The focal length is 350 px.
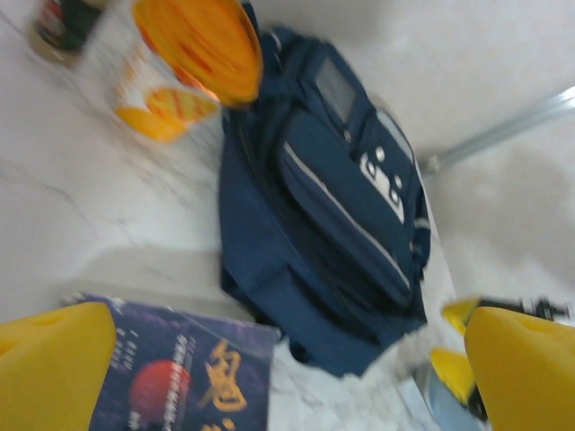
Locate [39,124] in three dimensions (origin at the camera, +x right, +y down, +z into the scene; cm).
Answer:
(-17.2, -6.3, 24.3)

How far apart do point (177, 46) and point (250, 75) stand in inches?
2.24

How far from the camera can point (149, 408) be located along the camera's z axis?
8.28 inches

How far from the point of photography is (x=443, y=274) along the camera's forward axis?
27.14 inches

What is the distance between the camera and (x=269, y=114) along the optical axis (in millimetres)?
354

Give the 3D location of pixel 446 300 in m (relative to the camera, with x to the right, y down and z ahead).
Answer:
(0.298, 0.161, 0.651)

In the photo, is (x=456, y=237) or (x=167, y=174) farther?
(x=456, y=237)

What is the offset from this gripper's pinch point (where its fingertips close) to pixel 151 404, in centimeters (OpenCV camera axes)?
(-8.3, 8.6, 11.7)

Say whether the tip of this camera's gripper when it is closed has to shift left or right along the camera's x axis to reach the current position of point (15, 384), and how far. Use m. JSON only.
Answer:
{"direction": "left", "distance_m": 0.050}

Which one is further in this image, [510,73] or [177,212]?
[510,73]

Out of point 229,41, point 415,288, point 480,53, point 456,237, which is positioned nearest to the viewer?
point 229,41

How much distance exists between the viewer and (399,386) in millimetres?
421

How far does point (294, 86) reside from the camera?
1.344 ft

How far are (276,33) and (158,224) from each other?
295mm

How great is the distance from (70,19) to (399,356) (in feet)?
1.618

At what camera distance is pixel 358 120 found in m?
0.521

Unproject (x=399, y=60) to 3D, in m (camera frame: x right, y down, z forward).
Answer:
(0.188, -0.255, 0.581)

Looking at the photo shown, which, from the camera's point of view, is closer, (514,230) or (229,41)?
(229,41)

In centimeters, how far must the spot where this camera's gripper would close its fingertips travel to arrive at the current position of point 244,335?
18.1

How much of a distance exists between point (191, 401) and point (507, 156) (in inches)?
30.70

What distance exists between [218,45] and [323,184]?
6.60 inches

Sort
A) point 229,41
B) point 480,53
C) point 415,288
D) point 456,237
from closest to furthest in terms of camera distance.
point 229,41 < point 415,288 < point 480,53 < point 456,237

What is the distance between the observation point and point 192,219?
30.8 centimetres

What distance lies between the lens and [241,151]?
301 mm

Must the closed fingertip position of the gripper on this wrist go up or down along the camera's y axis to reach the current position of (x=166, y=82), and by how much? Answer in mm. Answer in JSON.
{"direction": "up", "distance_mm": 122}

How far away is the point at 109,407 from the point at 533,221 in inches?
29.87

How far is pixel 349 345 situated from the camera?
0.980 ft
